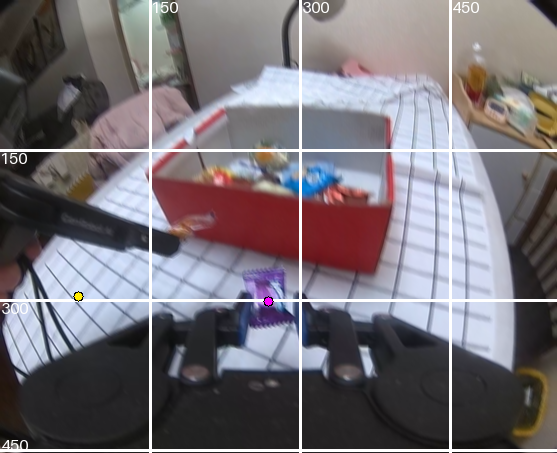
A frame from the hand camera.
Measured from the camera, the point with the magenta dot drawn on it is 14.5 centimetres away.
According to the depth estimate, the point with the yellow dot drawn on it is 30.3 centimetres from the camera.
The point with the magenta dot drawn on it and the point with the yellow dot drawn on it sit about 33.6 centimetres from each other.
